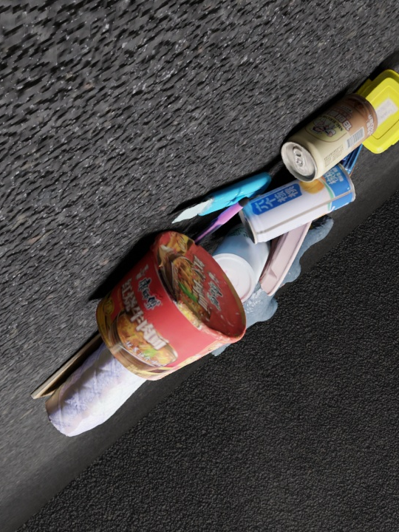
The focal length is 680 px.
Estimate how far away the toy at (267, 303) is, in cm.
128.6
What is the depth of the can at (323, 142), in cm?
80.4
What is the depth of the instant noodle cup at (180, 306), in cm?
72.1
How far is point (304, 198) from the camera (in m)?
0.79
